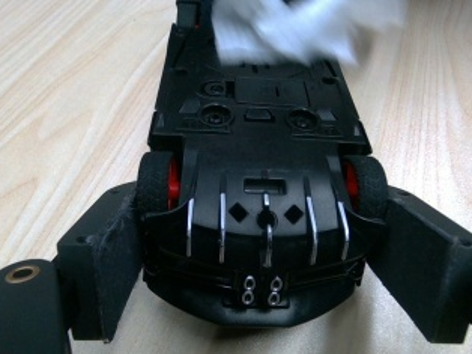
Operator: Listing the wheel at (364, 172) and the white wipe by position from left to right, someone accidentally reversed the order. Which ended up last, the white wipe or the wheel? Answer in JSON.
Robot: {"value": "the white wipe"}
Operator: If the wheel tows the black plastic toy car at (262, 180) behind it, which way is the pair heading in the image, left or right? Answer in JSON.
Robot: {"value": "right"}
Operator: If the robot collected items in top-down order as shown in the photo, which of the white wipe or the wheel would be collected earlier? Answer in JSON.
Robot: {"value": "the white wipe"}
